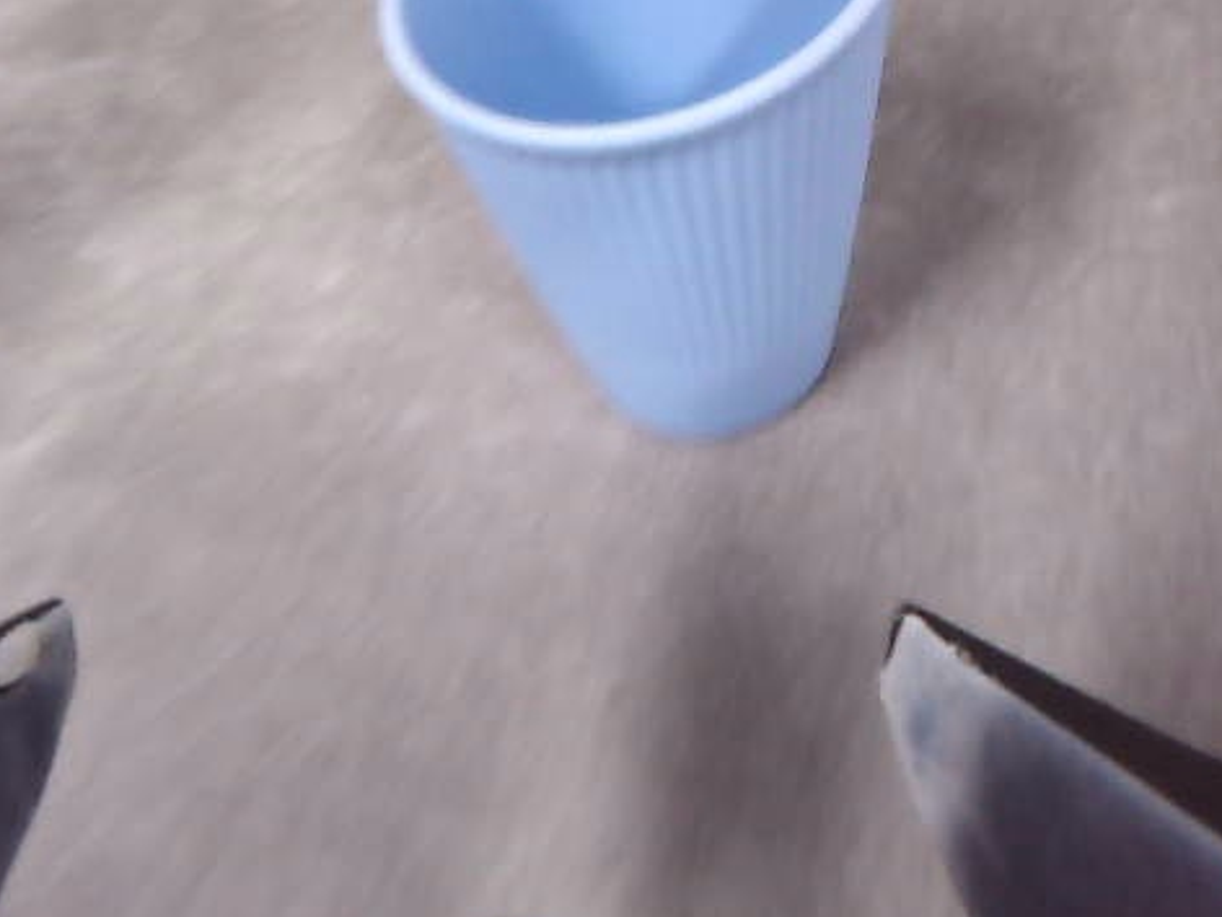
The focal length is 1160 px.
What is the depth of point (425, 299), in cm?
29.7
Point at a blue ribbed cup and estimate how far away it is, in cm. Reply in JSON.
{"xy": [635, 6], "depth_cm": 22.9}
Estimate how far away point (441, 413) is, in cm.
27.7
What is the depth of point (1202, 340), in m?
0.235
